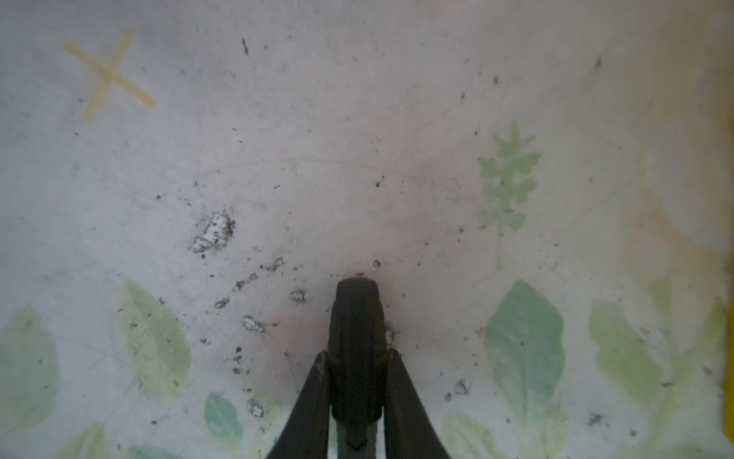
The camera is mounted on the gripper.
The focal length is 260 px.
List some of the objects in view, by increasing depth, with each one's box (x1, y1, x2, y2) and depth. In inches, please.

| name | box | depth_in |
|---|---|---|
| grey crumb | [189, 211, 235, 254] | 3.6 |
| grey crumb | [288, 288, 306, 304] | 3.7 |
| grey crumb | [242, 315, 266, 333] | 3.8 |
| grey crumb | [454, 378, 469, 396] | 3.9 |
| grey crumb | [247, 399, 265, 419] | 3.9 |

